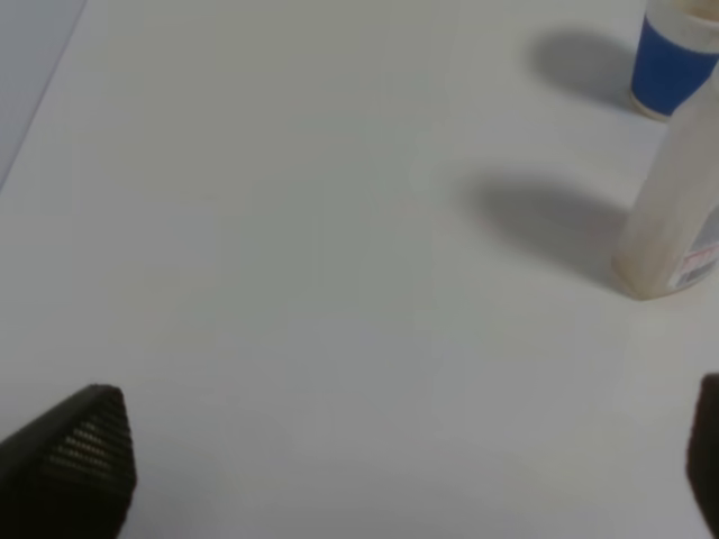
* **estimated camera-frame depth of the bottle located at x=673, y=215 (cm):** 34.2
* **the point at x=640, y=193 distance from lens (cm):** 36.2
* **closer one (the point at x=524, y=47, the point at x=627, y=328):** point at x=627, y=328
